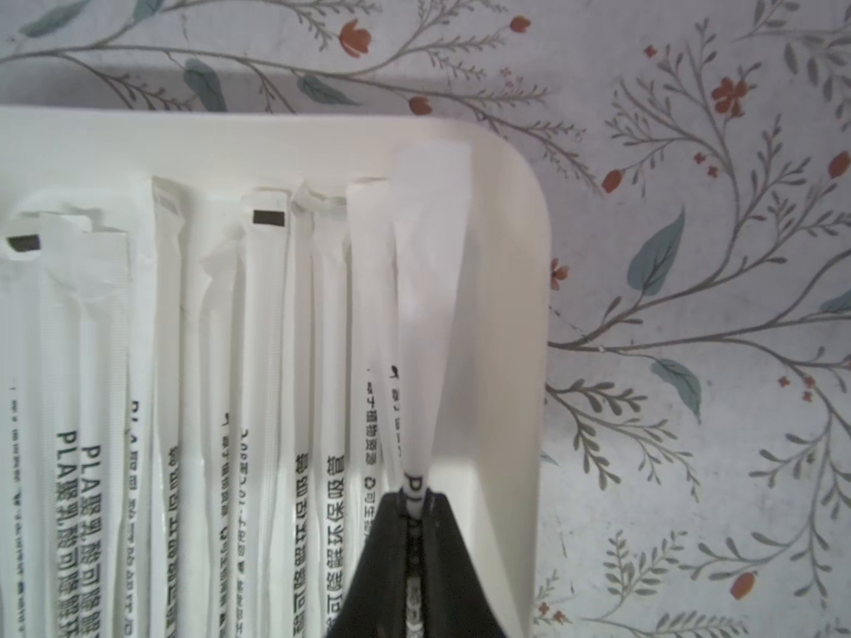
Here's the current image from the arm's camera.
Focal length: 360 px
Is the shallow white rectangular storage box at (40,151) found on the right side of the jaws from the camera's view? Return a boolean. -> false
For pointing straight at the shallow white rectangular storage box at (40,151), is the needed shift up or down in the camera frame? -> up
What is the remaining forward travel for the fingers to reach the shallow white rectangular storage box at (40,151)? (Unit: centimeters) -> 5.8 centimetres
